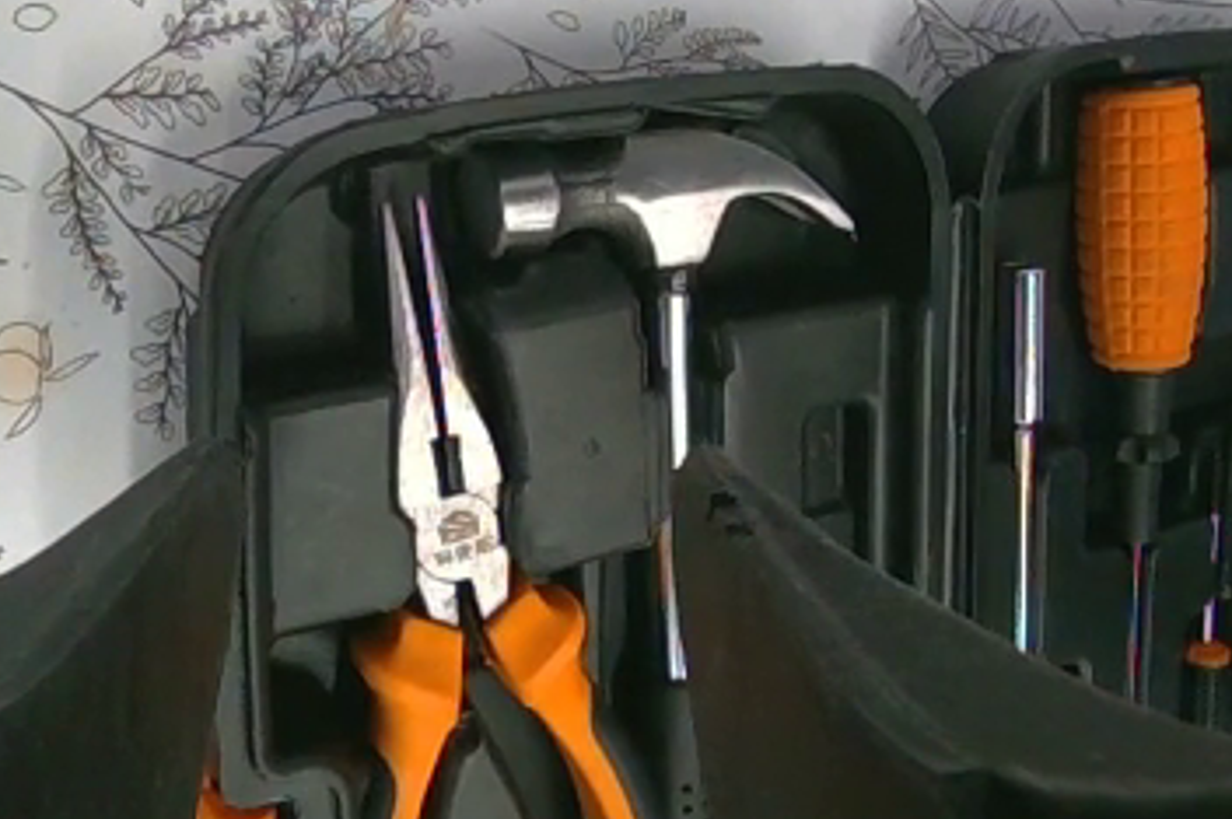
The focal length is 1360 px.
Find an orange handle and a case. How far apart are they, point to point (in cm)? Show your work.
Orange handle: pixel (1142, 162), depth ≈ 28.4 cm
Case: pixel (852, 369), depth ≈ 25.9 cm
Difference in the image plane ≈ 8.0 cm
Depth difference = 28.4 − 25.9 = 2.5 cm
Distance = √(difference in the image plane² + depth difference²) = √(8.0² + 2.5²) = 8.4 cm
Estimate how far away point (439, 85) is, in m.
0.243
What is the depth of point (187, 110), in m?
0.224
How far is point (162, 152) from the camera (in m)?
0.224
